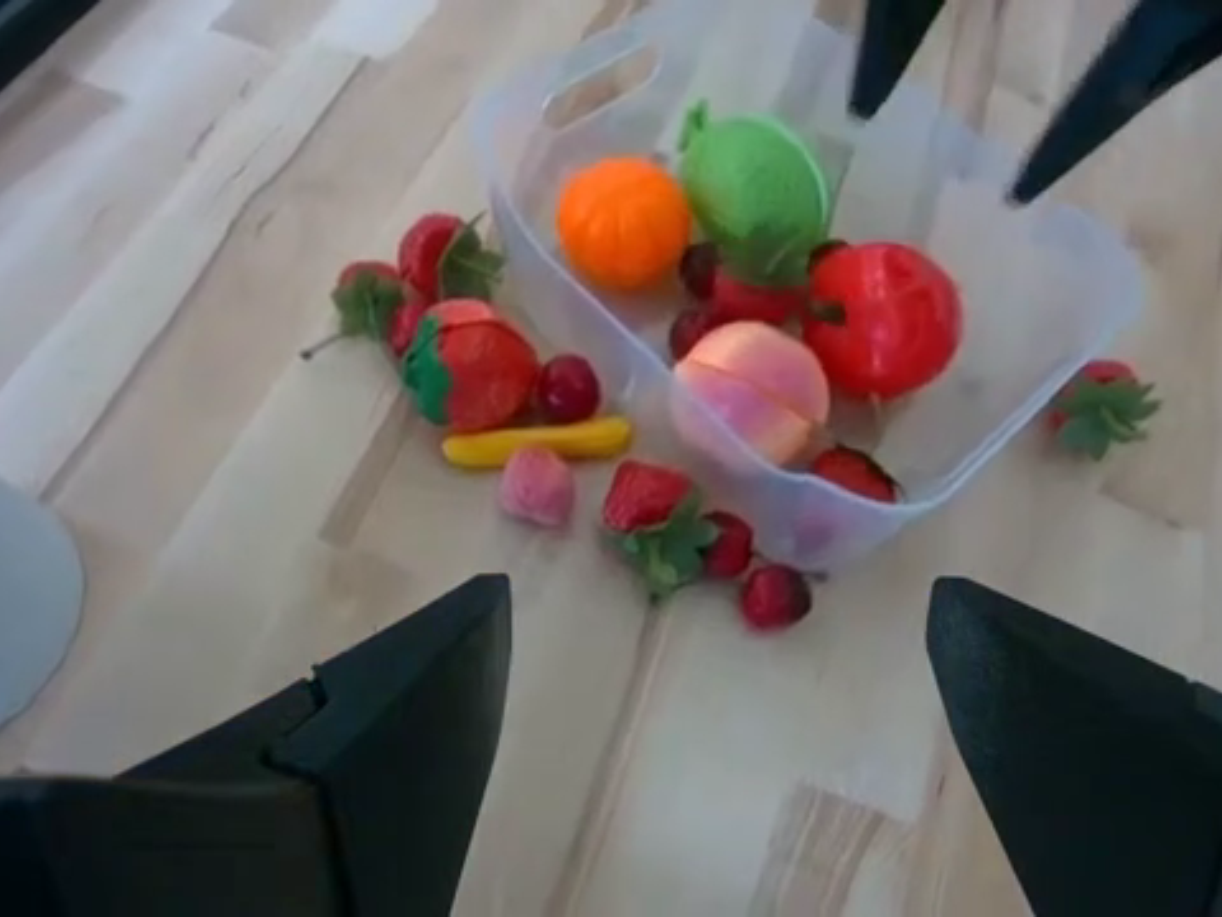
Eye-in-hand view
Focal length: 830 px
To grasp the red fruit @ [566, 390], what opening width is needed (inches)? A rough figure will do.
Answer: That'd be about 1 inch.
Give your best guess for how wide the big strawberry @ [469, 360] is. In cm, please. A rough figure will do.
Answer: 4 centimetres wide.
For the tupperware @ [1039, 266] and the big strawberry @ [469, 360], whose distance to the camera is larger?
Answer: I'd go with the tupperware.
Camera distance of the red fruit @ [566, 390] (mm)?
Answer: Around 298 millimetres.
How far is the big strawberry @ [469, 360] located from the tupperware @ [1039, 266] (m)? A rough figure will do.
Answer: Around 0.26 metres, point to point.
